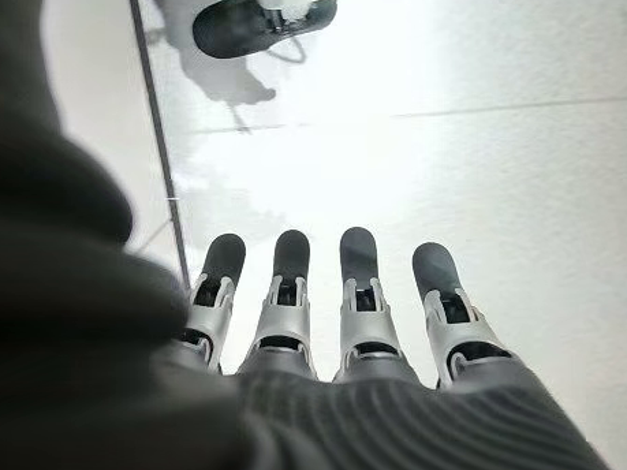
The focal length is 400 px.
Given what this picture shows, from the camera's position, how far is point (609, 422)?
735 mm

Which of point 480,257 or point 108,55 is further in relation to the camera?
point 480,257

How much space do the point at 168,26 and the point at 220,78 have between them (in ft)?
0.286

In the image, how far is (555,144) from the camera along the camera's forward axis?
1.900ft

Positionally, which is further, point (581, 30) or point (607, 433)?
point (607, 433)

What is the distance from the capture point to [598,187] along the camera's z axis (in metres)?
0.599

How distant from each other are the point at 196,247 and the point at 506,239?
46.5 cm

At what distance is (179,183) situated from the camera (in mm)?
577

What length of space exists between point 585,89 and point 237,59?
17.93 inches

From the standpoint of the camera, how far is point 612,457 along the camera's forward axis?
0.761 metres

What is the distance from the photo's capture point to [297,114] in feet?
1.829

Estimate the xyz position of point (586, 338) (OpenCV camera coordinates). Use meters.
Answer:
(0.439, 0.167, 0.678)

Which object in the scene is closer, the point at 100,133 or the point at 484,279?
the point at 100,133

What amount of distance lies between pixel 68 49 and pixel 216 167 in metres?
0.268

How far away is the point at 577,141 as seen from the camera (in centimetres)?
57.9

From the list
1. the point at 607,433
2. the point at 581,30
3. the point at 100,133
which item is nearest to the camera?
the point at 100,133

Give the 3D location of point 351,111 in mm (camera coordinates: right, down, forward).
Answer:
(51, -166, 559)

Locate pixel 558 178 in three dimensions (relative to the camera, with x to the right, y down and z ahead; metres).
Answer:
(0.341, -0.078, 0.594)

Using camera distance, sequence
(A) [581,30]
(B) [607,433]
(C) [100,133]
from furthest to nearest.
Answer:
(B) [607,433], (A) [581,30], (C) [100,133]

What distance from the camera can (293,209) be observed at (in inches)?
23.54

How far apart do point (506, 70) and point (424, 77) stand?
0.342ft

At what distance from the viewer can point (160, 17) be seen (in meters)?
0.512

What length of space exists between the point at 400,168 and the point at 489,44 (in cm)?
18.5
